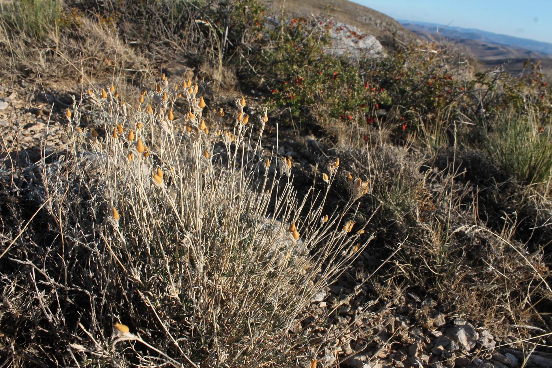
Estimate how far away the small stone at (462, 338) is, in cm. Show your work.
Opposite edges: (450, 327), (473, 348)
True size ≈ 5.2 cm
Apparent size = √((473 - 450)² + (348 - 327)²) = 31 px
Focal length ≈ 410 px
Depth = focal length · true size / apparent size = 410 · 5.2 / 31 = 68.8 cm
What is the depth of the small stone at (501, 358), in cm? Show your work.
Opposite edges: (492, 354), (510, 362)
True size ≈ 3.2 cm
Apparent size = √((510 - 492)² + (362 - 354)²) = 20 px
Depth = focal length · true size / apparent size = 410 · 3.2 / 20 = 65.6 cm
